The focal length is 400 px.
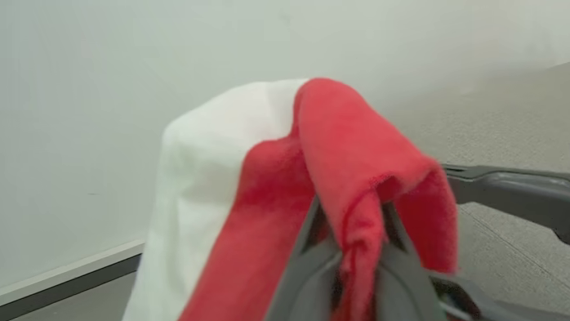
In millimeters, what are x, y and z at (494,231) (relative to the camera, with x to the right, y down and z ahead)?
(246, 84, 438)

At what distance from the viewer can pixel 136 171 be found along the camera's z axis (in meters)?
0.702

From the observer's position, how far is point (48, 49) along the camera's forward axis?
0.552 m

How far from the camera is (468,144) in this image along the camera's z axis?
0.550 meters

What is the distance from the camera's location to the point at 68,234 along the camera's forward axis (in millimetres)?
692

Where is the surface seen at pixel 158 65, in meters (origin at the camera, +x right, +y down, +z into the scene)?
(-0.188, -0.143, 0.634)

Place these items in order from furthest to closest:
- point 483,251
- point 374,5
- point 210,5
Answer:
point 374,5
point 210,5
point 483,251

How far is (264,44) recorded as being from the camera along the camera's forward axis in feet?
2.311

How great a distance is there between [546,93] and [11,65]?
2.722 ft

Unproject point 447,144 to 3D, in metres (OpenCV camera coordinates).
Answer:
(0.238, -0.023, 0.556)

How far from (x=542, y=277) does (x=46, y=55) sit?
65.8 centimetres

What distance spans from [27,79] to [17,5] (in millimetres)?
93

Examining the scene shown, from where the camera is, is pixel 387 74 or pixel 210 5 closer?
pixel 210 5

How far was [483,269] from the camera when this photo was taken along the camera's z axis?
16.92 inches

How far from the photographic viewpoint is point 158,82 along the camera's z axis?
0.645 metres

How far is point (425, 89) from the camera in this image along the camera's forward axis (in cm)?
100.1

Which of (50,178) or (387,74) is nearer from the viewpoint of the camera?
(50,178)

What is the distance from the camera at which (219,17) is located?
642mm

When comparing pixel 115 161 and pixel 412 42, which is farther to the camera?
pixel 412 42

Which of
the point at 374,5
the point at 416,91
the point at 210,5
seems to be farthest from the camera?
the point at 416,91

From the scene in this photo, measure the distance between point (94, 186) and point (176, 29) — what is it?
0.281 metres

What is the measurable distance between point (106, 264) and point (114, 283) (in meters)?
0.058

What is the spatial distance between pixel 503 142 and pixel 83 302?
0.762 meters
